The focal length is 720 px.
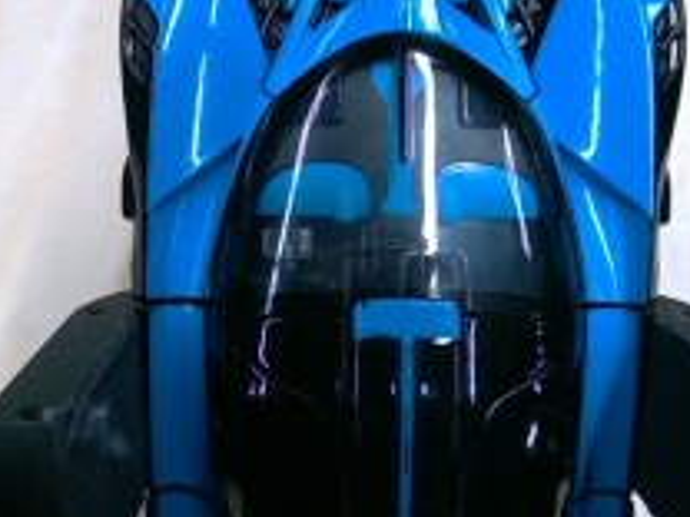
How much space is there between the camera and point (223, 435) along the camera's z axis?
0.079m

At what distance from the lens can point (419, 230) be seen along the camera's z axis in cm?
7.8

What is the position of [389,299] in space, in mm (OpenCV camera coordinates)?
(5, 4, 75)

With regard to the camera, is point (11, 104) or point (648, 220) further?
point (11, 104)

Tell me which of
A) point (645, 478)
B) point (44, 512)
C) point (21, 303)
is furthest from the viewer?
point (21, 303)

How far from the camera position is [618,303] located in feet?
0.271

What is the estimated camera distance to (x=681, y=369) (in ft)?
0.258

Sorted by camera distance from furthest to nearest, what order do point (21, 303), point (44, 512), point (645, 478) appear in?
point (21, 303) → point (645, 478) → point (44, 512)

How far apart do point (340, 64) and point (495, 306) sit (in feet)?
0.104

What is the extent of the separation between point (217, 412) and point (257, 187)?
26 millimetres

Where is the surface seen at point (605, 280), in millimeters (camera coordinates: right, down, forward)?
(29, 3, 82)

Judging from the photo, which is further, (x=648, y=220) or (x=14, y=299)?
(x=14, y=299)

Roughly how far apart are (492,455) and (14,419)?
0.047 metres

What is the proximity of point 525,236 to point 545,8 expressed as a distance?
27 mm

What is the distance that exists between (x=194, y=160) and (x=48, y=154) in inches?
4.28

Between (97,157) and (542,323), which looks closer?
(542,323)

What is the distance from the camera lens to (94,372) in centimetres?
7.0

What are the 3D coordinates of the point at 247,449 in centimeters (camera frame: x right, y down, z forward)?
(-1.1, 2.1, 7.8)

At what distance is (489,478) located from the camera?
0.248 feet

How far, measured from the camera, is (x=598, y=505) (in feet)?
0.265

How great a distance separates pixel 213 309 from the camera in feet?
0.265

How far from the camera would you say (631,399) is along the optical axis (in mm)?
83
